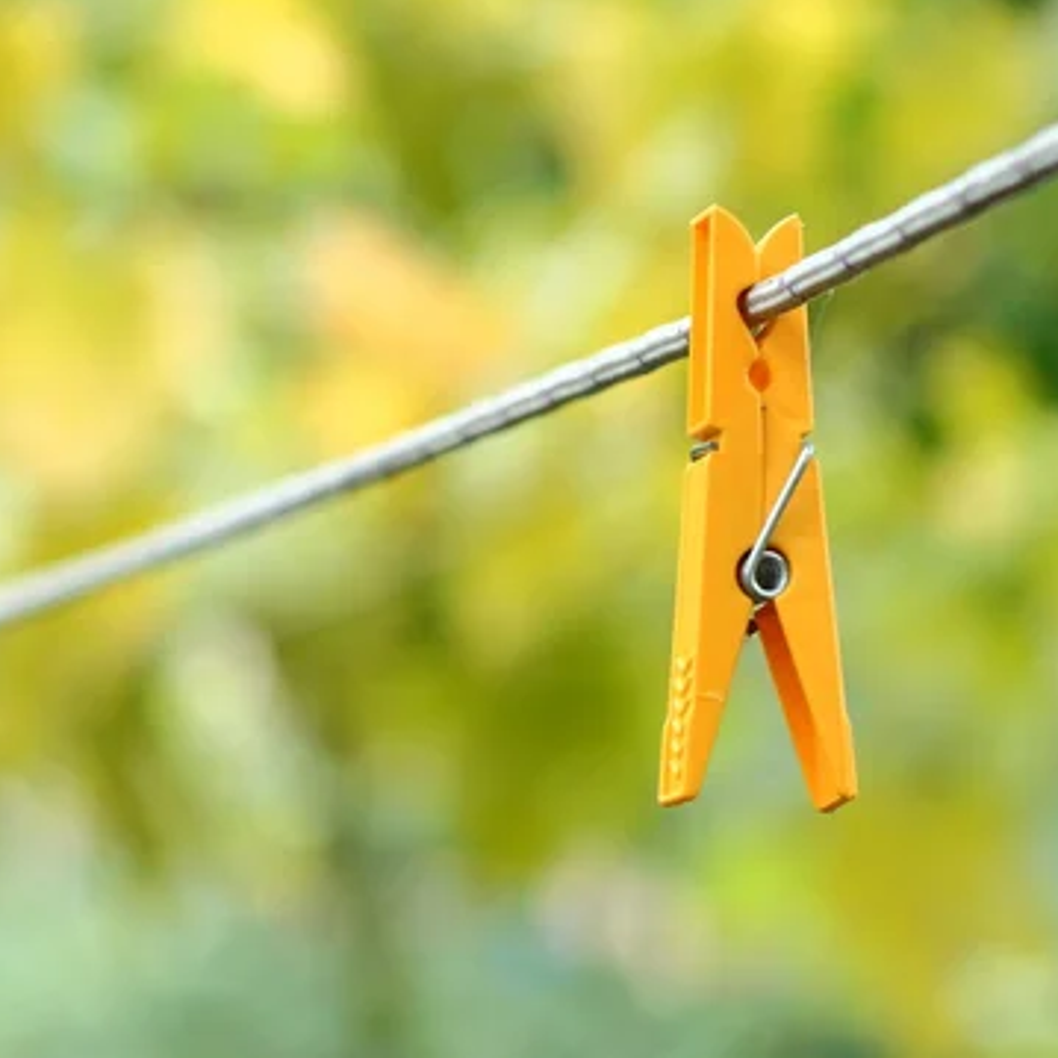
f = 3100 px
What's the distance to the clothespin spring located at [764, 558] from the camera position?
Roughly 0.371 m.

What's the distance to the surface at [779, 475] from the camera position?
Roughly 0.374 m.

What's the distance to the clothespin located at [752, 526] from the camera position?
Roughly 0.371 m.

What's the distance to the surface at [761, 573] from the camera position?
Roughly 0.371 m.

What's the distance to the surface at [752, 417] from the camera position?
Roughly 0.371 m.

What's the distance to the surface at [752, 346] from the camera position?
Roughly 0.372 m.

